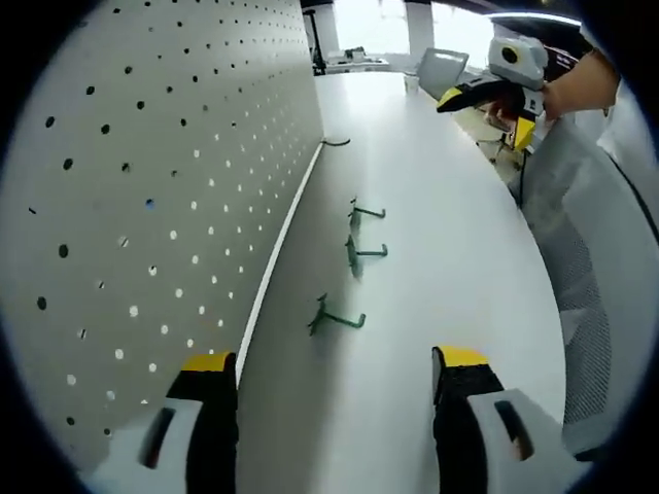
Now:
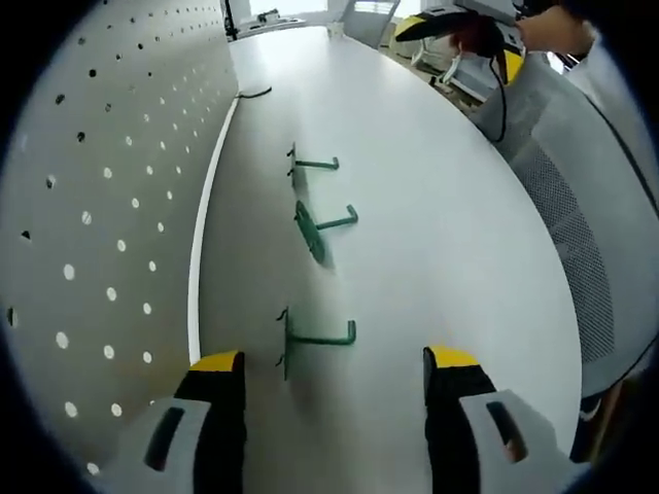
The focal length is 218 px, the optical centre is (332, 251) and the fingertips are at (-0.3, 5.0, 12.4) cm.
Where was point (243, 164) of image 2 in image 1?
[319, 202]
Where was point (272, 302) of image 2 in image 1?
[318, 287]
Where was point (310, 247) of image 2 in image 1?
[350, 264]
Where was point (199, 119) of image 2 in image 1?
[282, 154]
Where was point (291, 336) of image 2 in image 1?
[322, 311]
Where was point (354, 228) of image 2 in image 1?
[384, 260]
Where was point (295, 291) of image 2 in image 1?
[332, 286]
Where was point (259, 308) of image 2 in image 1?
[308, 290]
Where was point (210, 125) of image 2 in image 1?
[294, 162]
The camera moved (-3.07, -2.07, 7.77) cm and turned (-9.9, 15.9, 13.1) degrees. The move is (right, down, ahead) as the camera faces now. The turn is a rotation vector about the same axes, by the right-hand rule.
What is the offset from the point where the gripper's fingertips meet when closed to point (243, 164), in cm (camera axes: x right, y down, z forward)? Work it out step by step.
Same point in image 1: (319, 202)
Lens distortion: too large to triangulate
Depth by eye ≈ 19.1 cm
Right of the camera ≈ -8.8 cm
Down from the camera ≈ -8.7 cm
Offset = (right, down, depth) - fingertips = (-8.8, -8.7, 19.1) - (-0.3, 5.0, 12.4) = (-8.5, -13.7, 6.7) cm
Is that point where the fingertips would close? no
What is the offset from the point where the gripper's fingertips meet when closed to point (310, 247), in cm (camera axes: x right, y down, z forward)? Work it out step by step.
Same point in image 1: (350, 264)
Lens distortion: small
Without the rotation = (350, 264) rotated by (9.9, -15.9, -13.1) degrees = (287, 229)
Parallax in x = 287 - 310 = -23 px
Pixels from centre = 287 - 332 = -45 px
Depth = (focal length × move right - pixels from centre × move ahead) / parallax = (218 × (-3.07) - (-45) × 7.77) / (-23) = (-669.26 - (-349.65)) / (-23) = -319.61 / (-23) = 13.9 cm
Right of the camera = (x - centre x) × depth / focal length = (310 - 332) × 13.9 / 218 = -1.4 cm
Down from the camera = (y - centre y) × depth / focal length = (247 - 251) × 13.9 / 218 = -0.3 cm
Offset = (right, down, depth) - fingertips = (-1.4, -0.3, 13.9) - (-0.3, 5.0, 12.4) = (-1.1, -5.3, 1.5) cm
Is that point where the fingertips would close? no
